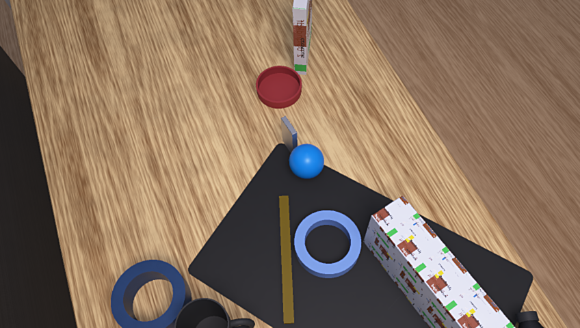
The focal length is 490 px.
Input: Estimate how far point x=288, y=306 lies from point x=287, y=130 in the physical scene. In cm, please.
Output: 29.4
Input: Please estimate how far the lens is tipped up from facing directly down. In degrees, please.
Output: 28
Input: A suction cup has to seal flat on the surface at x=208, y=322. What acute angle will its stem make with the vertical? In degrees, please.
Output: 0
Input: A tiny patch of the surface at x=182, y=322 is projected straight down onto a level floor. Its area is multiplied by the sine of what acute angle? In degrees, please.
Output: 2
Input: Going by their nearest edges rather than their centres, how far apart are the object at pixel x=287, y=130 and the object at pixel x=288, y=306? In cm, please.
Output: 8.2
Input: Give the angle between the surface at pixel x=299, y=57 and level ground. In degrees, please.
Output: 90
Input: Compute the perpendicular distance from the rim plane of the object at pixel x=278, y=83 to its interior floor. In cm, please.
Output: 1.8
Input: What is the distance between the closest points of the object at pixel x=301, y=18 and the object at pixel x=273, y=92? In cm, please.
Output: 0.5
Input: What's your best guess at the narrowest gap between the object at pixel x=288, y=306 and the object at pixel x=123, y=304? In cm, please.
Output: 14.7
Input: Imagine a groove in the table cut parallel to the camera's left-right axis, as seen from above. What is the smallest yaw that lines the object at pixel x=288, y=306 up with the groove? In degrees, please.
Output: 88
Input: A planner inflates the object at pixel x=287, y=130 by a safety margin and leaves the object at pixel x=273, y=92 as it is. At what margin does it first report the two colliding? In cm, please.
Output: 7.0
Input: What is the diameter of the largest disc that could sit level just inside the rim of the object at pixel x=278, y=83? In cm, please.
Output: 8.3
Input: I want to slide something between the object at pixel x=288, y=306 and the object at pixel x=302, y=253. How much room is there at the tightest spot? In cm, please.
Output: 0.7
